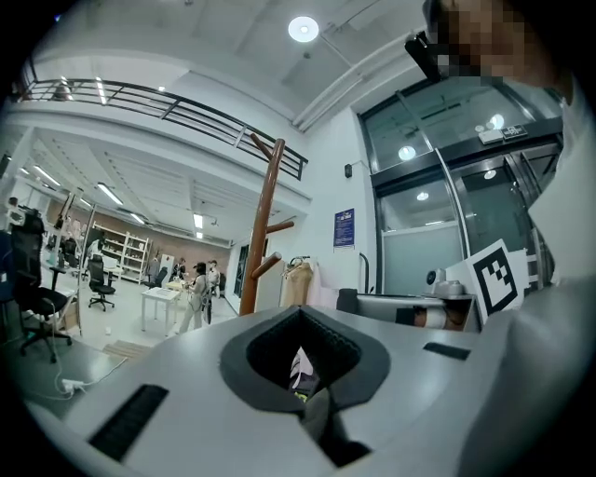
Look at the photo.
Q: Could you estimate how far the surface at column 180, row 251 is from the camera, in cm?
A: Depth: 419.8 cm.
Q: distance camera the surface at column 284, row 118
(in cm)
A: Roughly 278.3 cm from the viewpoint.
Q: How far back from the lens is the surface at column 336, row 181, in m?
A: Around 1.983 m.
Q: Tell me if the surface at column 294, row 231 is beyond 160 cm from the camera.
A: yes
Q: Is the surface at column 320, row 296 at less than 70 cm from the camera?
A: no
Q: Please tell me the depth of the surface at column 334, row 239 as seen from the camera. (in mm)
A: The camera is 1760 mm from the surface at column 334, row 239.
